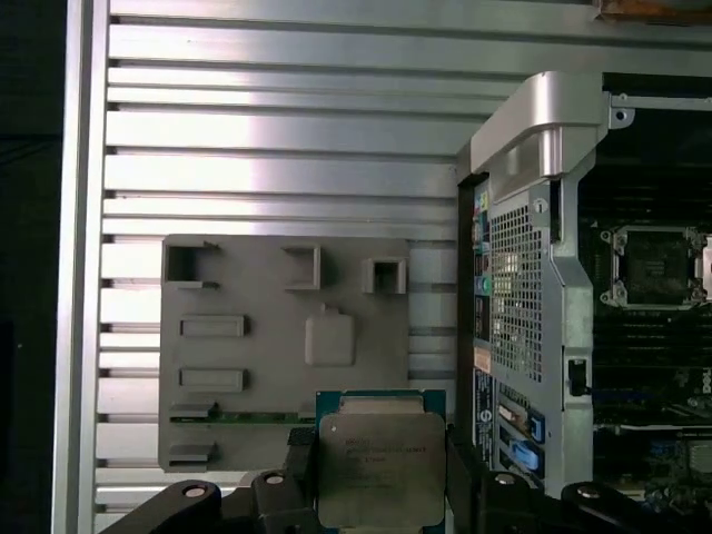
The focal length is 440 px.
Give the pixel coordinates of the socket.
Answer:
[656, 266]

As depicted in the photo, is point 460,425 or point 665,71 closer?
point 460,425

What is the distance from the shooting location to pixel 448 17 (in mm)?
413

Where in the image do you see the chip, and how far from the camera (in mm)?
(381, 468), 147 mm

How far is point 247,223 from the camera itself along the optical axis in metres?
0.40

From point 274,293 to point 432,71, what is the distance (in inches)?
9.91

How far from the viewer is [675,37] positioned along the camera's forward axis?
42.5 cm

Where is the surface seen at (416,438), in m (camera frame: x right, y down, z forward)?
(0.021, 0.056, 0.147)

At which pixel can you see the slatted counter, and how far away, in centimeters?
[279,156], 40.2 centimeters

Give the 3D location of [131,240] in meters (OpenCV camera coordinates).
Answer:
(-0.200, -0.028, 0.396)

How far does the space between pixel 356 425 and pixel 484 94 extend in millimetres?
365

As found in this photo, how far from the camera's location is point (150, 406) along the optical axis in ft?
1.28

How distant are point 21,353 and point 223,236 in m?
1.15

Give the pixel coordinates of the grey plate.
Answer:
(279, 368)

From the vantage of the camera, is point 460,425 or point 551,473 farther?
point 460,425

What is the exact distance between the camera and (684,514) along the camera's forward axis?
0.39 metres

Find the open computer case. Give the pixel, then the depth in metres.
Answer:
[534,124], 0.245 metres

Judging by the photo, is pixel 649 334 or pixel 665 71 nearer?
pixel 649 334

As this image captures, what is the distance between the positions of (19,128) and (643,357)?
4.946 ft

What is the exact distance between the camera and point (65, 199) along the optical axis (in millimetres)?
390

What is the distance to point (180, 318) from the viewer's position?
0.38 m

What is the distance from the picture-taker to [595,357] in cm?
38.8
